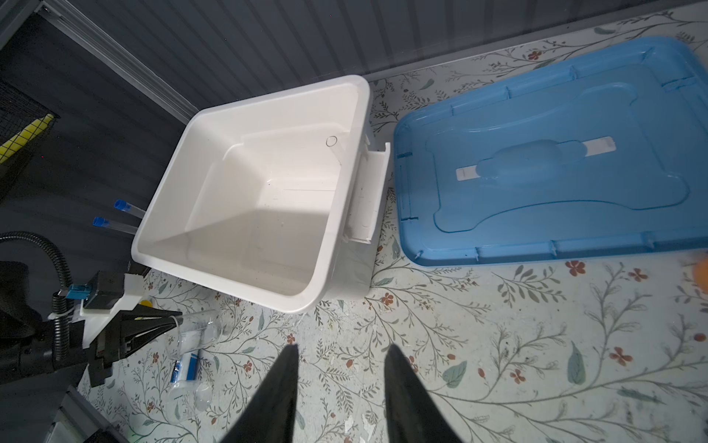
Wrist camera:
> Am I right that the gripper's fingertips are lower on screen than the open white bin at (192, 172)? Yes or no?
yes
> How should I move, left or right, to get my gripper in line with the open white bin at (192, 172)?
left
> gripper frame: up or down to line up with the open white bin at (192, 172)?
down
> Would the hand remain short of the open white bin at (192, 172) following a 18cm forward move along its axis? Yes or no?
yes
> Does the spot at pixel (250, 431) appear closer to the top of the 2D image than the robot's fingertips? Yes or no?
no
